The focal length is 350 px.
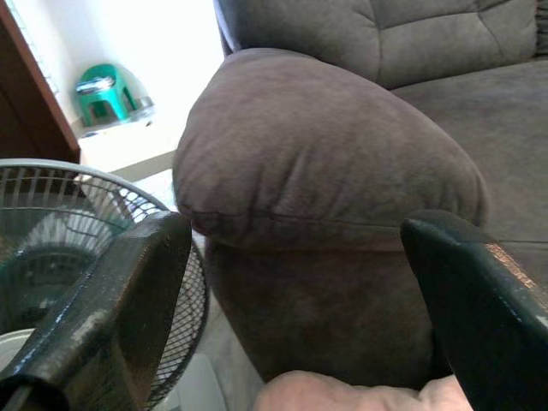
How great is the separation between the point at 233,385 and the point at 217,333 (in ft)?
0.438

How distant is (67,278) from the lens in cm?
38.2

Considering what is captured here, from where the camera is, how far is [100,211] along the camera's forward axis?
0.379 metres

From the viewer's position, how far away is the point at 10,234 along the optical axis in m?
0.366

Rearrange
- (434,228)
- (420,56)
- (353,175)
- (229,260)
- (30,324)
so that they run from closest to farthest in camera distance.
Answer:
1. (434,228)
2. (353,175)
3. (229,260)
4. (30,324)
5. (420,56)

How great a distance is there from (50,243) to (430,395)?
17.34 inches

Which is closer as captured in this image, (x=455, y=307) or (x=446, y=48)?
(x=455, y=307)

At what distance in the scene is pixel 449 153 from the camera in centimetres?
26.4

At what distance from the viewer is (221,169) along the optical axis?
9.39 inches

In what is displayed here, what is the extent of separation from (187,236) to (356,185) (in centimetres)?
16.3

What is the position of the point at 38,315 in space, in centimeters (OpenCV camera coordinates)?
(-23.8, 11.5, 34.2)

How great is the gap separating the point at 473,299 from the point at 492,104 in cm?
53.8

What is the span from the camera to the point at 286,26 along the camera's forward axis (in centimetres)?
68.9

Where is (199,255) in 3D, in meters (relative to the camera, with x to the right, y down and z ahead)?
(-0.086, 0.061, 0.382)

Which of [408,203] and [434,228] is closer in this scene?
[434,228]

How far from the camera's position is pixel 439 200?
0.255m

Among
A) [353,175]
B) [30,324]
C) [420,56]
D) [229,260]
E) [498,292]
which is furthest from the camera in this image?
[420,56]

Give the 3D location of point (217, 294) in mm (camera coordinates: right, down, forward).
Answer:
(-59, 93, 342)

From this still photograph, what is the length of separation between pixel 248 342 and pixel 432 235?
0.334 meters

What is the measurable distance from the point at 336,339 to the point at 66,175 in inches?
12.69

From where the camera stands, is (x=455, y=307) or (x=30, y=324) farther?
(x=30, y=324)

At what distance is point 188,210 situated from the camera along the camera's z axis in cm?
24.9

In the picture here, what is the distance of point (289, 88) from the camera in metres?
0.295
